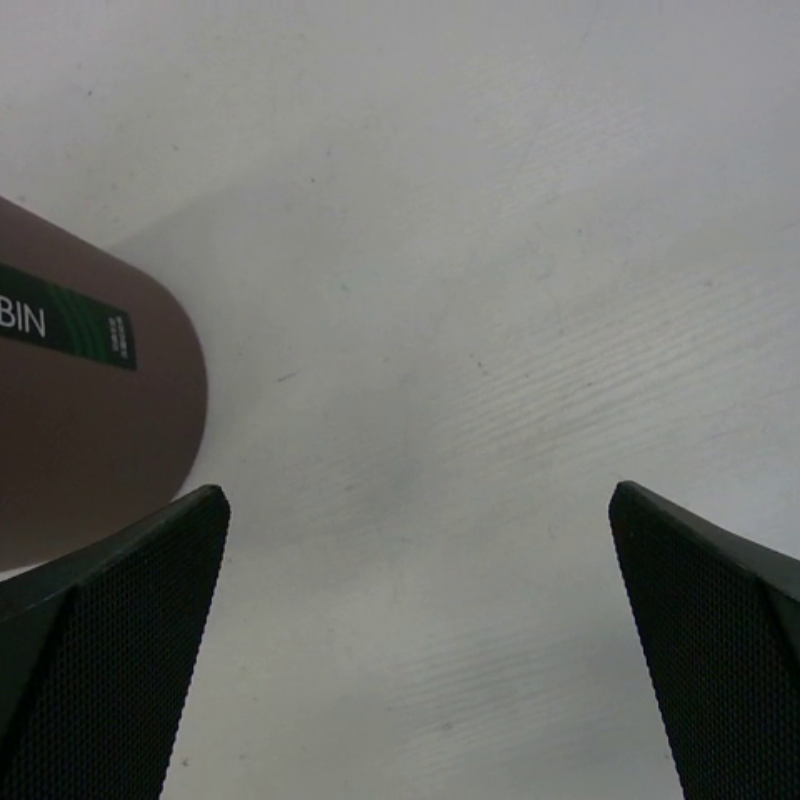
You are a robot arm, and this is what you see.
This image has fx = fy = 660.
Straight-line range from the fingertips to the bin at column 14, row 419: 14.9cm.
